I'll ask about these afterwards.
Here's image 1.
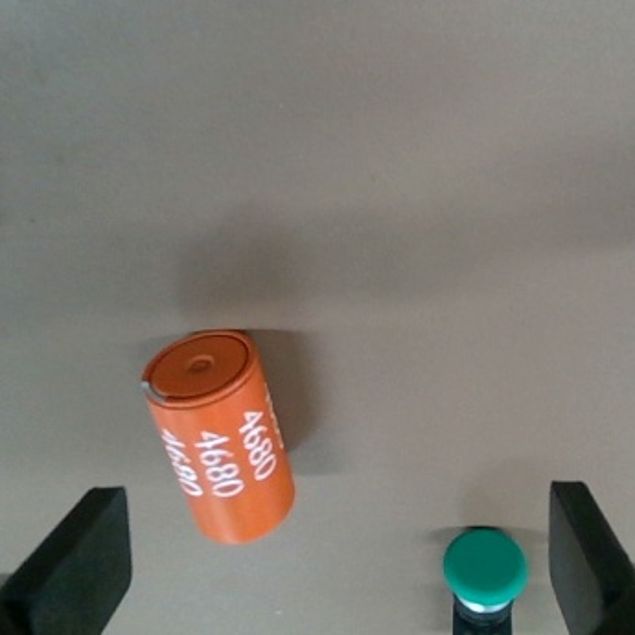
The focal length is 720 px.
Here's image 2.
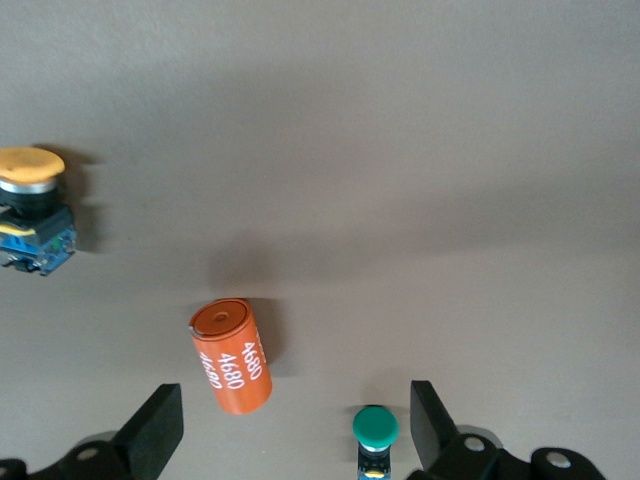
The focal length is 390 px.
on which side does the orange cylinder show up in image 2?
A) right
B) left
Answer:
B
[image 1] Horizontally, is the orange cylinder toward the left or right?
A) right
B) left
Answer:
B
